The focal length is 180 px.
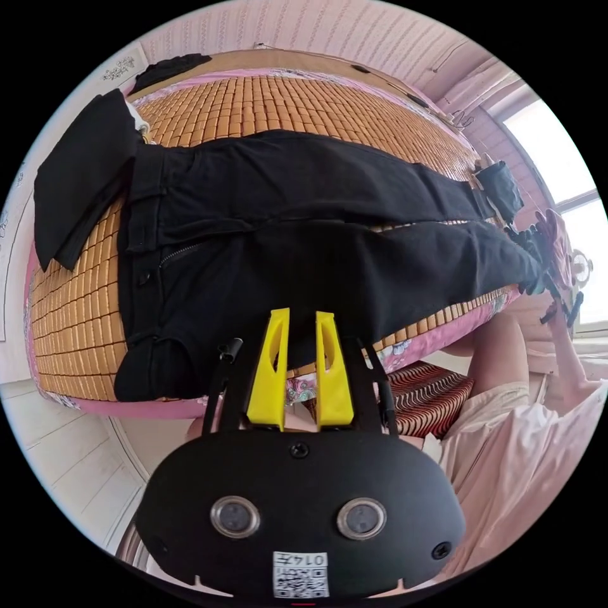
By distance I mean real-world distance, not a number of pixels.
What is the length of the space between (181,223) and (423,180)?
49.9 cm

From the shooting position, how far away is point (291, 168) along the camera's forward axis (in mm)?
211

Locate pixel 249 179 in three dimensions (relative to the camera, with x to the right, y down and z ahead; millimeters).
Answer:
(-76, -175, 194)

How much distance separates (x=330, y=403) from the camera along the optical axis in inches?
2.59

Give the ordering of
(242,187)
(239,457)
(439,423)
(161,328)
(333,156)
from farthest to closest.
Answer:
(439,423), (333,156), (242,187), (161,328), (239,457)

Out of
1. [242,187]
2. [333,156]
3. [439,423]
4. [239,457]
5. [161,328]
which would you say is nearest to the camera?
[239,457]

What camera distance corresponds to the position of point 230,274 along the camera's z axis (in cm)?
17.7

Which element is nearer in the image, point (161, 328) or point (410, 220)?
point (161, 328)

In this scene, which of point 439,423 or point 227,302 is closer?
point 227,302

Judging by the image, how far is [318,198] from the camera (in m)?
0.210

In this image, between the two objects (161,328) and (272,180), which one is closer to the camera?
(161,328)

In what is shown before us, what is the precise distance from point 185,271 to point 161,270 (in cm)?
3.4

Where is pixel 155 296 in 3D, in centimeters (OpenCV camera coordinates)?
(-17.1, -1.5, 15.8)

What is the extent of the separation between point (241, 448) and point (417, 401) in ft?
1.404

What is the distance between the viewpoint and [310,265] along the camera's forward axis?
19.3cm

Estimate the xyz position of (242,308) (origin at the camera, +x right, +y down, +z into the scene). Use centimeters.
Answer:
(-6.7, -0.2, 17.8)

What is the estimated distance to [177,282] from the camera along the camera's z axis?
0.543 feet

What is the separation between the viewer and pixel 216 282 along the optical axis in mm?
171

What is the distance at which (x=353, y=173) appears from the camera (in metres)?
0.230

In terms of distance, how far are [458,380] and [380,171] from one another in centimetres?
54.4

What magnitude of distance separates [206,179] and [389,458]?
0.314 meters

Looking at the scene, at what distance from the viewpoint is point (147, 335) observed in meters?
0.149

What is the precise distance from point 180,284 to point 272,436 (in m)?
0.186
